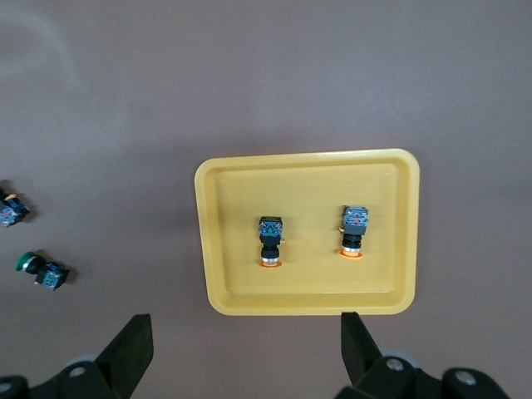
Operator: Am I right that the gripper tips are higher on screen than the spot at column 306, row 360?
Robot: Yes.
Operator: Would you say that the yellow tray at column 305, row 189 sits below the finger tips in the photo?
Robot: No.
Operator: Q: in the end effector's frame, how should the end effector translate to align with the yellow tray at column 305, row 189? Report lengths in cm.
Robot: The end effector points straight at the yellow tray at column 305, row 189 after shifting 7.3 cm right and 3.8 cm up.
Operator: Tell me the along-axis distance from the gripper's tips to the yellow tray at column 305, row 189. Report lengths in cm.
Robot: Only counting the approach direction, the yellow tray at column 305, row 189 is forward of the fingertip plane by 35.0 cm.
